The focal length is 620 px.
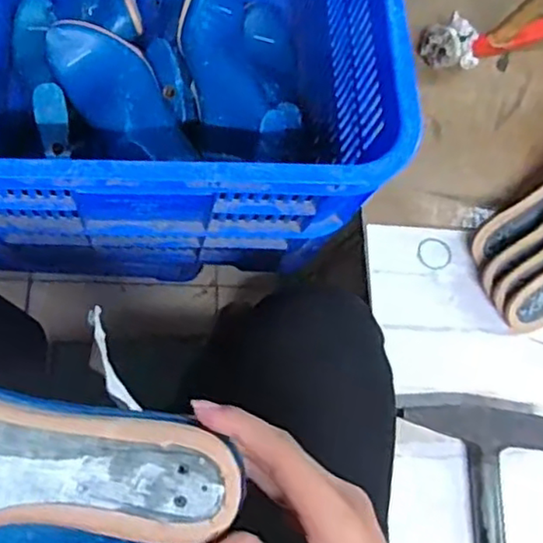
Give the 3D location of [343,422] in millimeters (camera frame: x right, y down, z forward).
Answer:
(48, 108, 520)

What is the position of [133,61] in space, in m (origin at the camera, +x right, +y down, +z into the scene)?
(-0.154, -0.234, 0.654)

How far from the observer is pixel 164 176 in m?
0.459

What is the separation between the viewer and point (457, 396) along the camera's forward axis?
1.968 feet

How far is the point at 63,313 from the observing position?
4.320 feet

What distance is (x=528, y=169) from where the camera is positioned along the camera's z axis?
2.185 feet

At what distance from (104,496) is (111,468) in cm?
1.2

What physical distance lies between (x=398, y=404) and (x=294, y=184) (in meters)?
0.212

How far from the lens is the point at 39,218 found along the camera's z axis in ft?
1.880

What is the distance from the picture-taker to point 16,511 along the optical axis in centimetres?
29.7

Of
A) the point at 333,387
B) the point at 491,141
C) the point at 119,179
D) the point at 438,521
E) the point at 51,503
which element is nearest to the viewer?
the point at 51,503

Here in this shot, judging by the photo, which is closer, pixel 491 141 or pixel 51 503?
pixel 51 503

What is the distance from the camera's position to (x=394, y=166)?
0.479 metres

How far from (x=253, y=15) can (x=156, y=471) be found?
61.3cm

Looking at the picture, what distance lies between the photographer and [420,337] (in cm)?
60.1

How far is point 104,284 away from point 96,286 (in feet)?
0.056

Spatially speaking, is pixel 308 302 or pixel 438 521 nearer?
pixel 308 302

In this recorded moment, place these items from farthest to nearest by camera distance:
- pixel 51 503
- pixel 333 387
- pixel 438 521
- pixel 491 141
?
pixel 491 141 > pixel 438 521 > pixel 333 387 > pixel 51 503

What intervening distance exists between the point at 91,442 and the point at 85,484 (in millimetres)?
18

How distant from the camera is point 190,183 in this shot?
1.532 ft

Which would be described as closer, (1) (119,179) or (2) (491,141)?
(1) (119,179)

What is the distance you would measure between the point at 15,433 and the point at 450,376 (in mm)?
407

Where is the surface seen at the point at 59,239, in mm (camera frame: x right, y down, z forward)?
(-224, -32, 631)
